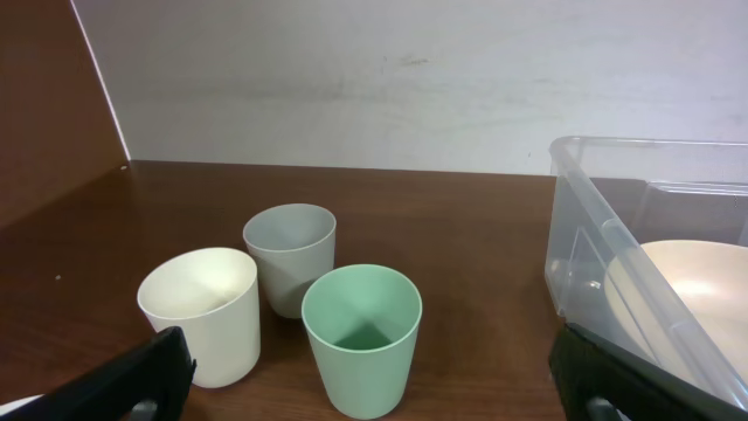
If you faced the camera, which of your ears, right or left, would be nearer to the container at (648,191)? left
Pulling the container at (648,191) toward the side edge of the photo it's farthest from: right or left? left
